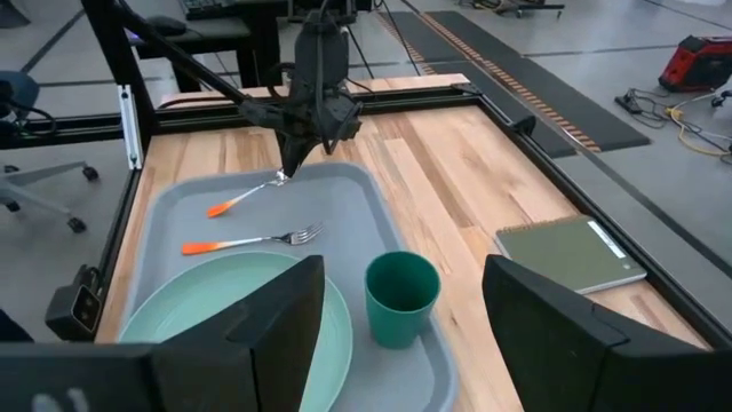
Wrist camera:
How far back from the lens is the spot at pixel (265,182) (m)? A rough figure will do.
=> 0.66m
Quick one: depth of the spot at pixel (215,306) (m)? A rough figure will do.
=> 0.46m
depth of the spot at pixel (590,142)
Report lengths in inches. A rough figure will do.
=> 94in
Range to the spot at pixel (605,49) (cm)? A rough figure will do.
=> 365cm
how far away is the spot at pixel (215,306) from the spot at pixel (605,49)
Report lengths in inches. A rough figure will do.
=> 175in
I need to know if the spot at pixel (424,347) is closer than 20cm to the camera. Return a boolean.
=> false
